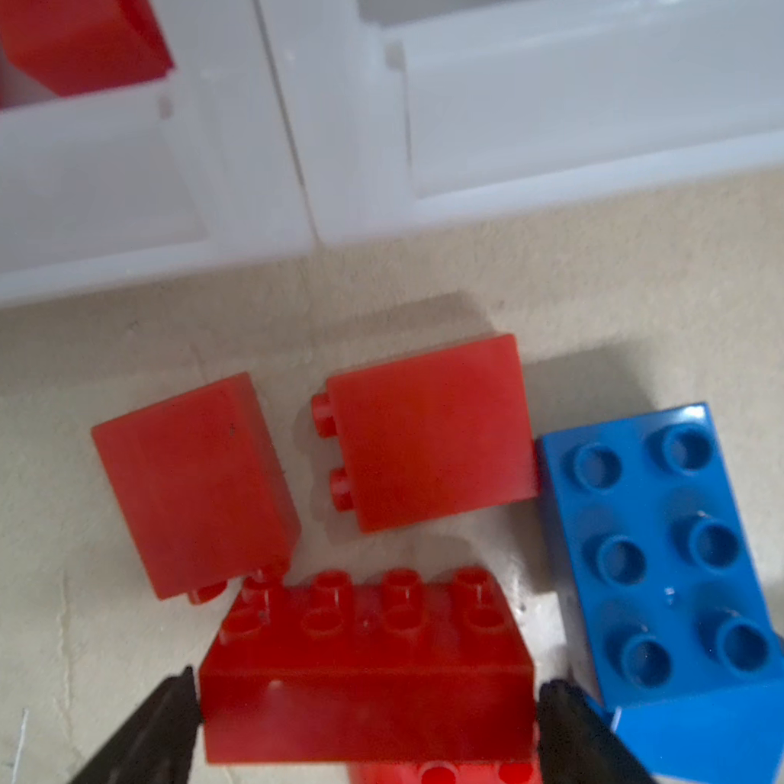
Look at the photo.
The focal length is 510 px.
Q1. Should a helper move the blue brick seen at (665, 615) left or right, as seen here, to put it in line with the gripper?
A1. Left.

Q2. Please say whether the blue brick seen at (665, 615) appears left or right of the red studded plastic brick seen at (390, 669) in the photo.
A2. Right.

